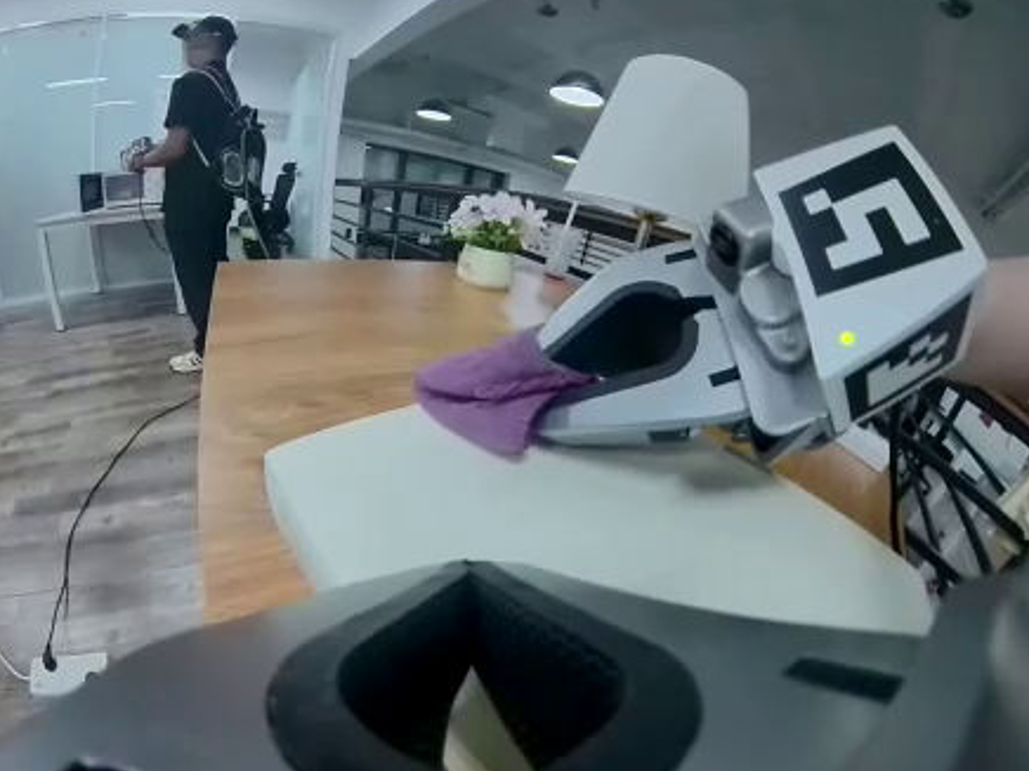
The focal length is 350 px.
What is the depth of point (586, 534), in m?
0.136
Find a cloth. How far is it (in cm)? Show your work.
Pixel: (506, 399)
Edges: (452, 431), (537, 346)
Size in pixels = √((537 - 452)² + (431 - 346)²) = 120 px
Actual size ≈ 5.7 cm
Depth = focal length × actual size / size in pixels = 350 × 5.7 / 120 = 16.6 cm
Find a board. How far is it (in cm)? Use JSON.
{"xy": [612, 505], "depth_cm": 14.7}
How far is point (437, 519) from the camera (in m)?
0.135
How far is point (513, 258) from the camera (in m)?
0.683
